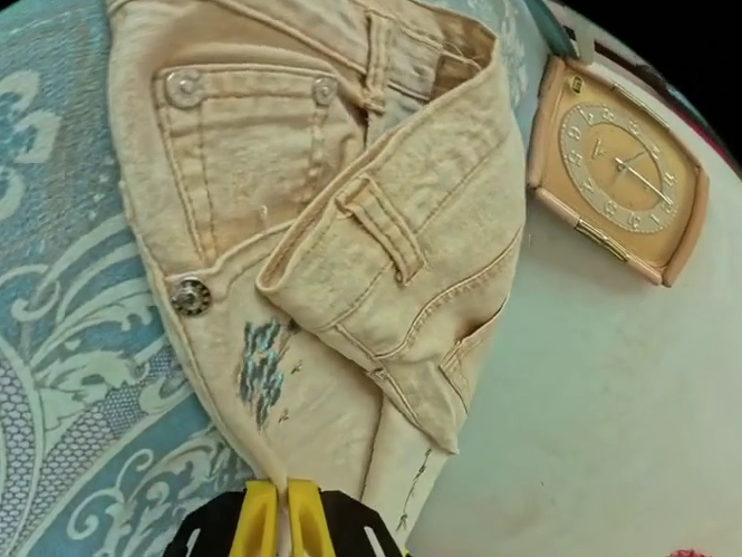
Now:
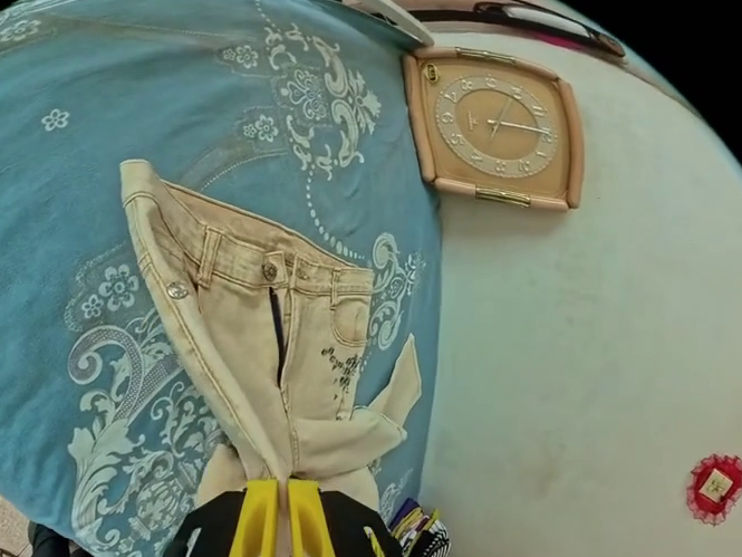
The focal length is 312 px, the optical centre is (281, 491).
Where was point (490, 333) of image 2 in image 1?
[520, 371]
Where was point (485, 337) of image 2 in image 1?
[513, 373]
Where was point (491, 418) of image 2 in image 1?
[487, 455]
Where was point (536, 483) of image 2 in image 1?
[511, 527]
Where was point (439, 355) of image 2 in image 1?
hidden
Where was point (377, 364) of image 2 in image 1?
hidden
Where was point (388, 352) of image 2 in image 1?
hidden
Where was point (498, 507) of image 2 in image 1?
[463, 538]
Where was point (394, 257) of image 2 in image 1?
hidden
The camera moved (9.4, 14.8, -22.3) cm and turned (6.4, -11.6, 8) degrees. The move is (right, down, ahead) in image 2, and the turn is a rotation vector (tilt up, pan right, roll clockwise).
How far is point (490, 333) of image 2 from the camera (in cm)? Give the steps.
Same point in image 1: (520, 371)
Lens distortion: too large to triangulate
Depth by eye ≈ 85.8 cm
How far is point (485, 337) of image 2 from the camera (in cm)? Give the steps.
Same point in image 1: (513, 373)
Lens distortion: too large to triangulate
Depth by eye ≈ 88.3 cm
